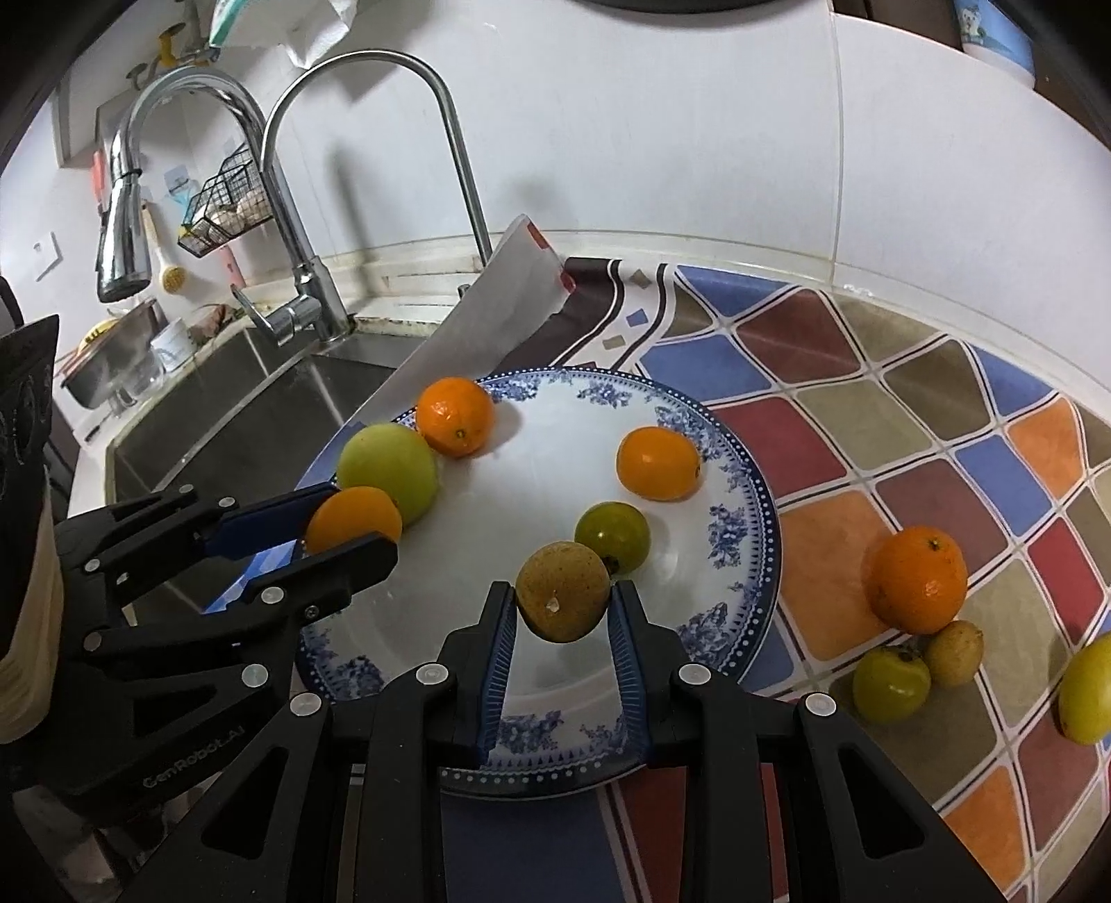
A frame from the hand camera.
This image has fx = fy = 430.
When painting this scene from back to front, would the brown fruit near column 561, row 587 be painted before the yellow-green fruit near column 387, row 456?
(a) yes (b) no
b

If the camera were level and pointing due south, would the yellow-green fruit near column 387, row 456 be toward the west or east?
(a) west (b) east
b

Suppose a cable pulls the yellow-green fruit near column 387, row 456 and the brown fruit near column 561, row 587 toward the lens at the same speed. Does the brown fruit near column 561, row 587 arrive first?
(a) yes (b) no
a

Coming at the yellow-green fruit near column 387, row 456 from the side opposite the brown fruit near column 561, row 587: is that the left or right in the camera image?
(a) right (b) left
b

